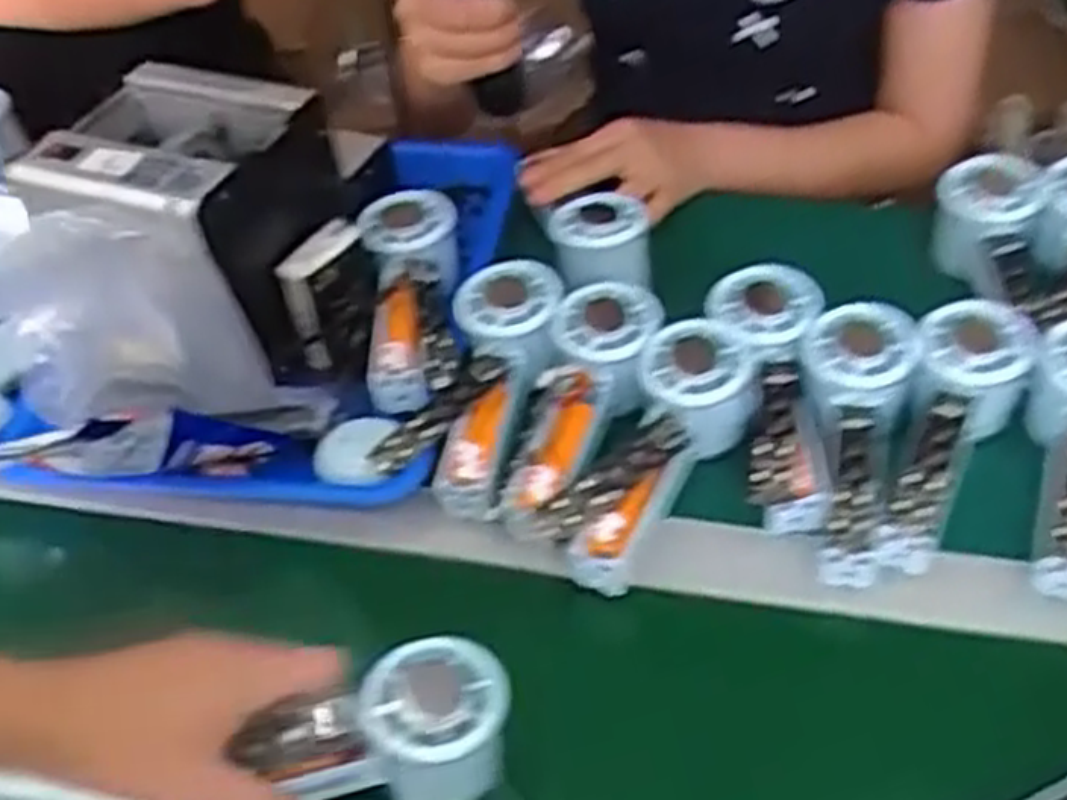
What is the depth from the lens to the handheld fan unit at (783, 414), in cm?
62.6
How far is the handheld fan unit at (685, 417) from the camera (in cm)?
61.6
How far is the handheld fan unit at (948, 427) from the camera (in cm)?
60.9
